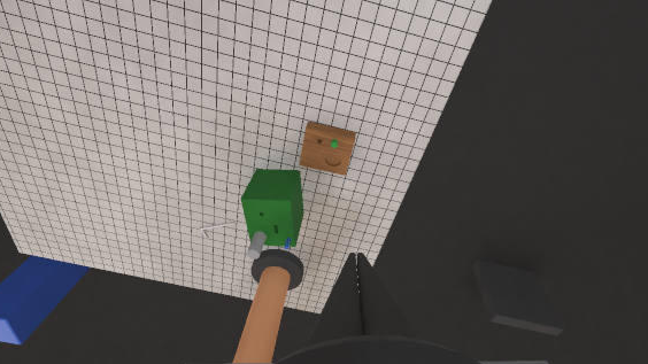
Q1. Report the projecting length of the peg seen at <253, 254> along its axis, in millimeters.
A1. 33 mm

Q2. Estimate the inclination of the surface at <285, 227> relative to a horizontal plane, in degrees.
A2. 0 deg

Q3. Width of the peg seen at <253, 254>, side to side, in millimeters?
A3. 17 mm

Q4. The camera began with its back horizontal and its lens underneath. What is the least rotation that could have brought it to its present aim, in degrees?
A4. 35 deg

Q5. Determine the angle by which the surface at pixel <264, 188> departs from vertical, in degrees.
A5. 0 deg

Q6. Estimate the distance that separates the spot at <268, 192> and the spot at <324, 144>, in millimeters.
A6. 94 mm

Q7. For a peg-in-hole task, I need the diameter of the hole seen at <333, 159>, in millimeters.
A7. 21 mm

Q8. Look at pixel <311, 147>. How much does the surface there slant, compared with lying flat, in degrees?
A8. 1 deg

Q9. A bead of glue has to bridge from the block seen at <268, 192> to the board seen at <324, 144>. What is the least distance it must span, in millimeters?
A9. 20 mm

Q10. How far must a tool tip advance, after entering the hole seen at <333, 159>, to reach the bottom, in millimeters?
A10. 5 mm

